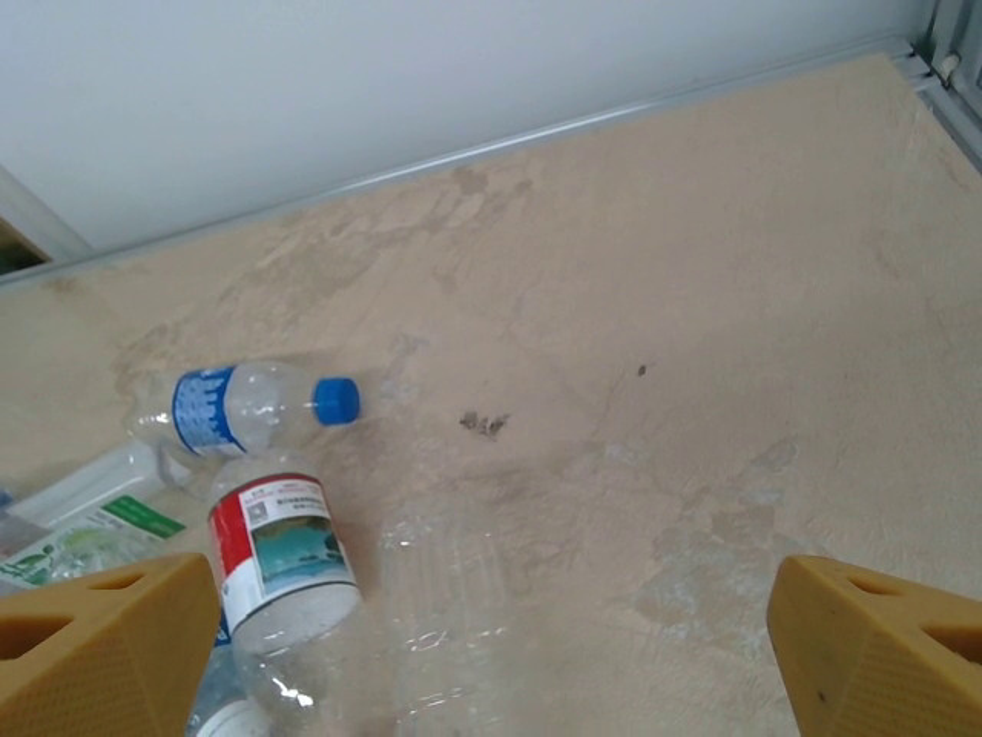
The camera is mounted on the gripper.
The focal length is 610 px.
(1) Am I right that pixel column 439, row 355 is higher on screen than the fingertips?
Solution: Yes
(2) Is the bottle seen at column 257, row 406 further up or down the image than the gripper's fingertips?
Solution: Up
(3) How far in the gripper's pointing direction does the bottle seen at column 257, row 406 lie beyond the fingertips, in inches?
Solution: 10.1 inches
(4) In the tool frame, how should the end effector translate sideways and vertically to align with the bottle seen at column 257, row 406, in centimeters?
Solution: Left: 14.8 centimeters and down: 12.1 centimeters
